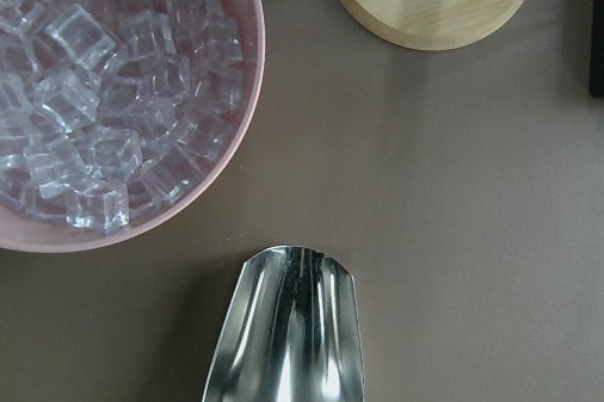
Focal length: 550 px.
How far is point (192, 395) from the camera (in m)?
0.361
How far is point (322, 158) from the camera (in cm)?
36.5
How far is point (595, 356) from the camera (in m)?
0.392
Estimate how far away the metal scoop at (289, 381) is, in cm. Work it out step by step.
True span ~ 9.5 cm
Endpoints: (211, 362), (363, 400)
Span in the image = sqrt((363 - 211)**2 + (400 - 362)**2) = 157 px
Distance = focal length * true span / span in the image = 550 * 9.5 / 157 = 33.3 cm
